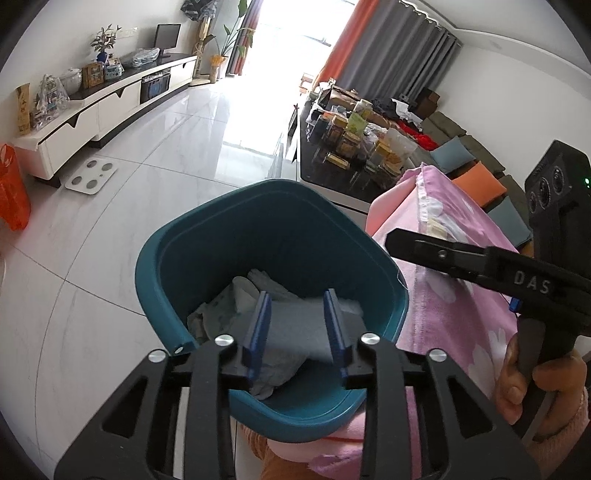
Query: Estimate the true distance between the white tiled floor at (110, 229) and the teal waste bin at (221, 236). [cm] No need to be exact.
Result: roughly 87 centimetres
Query: i need the depth for the teal waste bin at (221, 236)
[cm] No need to be exact.
Result: roughly 20 centimetres
Query: What's farther from the viewpoint: the white tiled floor at (110, 229) or the spot at (244, 229)?
Result: the white tiled floor at (110, 229)
Query: What is the distance between the camera and the spot at (159, 125), in cm? No need to be exact.
Result: roughly 126 centimetres
